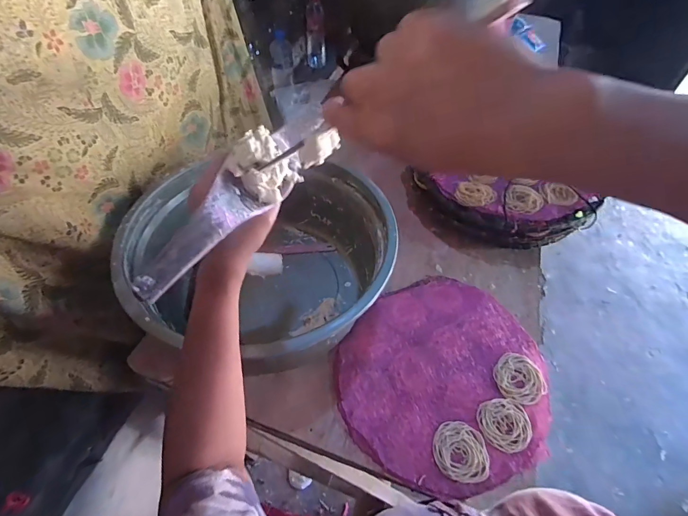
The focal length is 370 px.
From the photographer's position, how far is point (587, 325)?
1692 mm

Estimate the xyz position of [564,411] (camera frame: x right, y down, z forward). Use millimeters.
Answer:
(902, 627, 1516)

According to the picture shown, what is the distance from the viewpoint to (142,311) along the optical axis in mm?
493

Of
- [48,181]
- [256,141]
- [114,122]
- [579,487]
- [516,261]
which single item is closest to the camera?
[256,141]

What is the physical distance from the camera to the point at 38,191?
47.0cm

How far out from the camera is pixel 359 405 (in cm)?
56.8

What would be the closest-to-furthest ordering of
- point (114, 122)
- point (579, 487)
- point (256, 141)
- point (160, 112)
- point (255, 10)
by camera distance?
point (256, 141) < point (114, 122) < point (160, 112) < point (255, 10) < point (579, 487)

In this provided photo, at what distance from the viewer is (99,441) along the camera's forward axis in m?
0.68

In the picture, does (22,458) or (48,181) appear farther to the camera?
(22,458)

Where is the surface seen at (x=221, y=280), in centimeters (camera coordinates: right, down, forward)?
(-12.9, 2.3, 38.9)

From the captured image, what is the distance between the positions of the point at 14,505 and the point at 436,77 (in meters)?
0.85

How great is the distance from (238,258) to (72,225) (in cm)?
29.2

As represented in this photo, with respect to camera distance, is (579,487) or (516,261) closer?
(516,261)

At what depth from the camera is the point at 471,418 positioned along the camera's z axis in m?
0.57

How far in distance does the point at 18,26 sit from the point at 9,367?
16.08 inches

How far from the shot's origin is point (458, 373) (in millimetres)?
607

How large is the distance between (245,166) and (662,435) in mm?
1915

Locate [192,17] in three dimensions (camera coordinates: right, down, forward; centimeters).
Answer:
(-26.2, -41.5, 63.9)

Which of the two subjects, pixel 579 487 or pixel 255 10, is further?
pixel 579 487

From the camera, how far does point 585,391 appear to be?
1.56 m

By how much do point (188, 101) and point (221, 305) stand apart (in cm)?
48.8

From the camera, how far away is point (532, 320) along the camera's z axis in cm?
69.4

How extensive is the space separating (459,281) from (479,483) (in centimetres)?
34.6
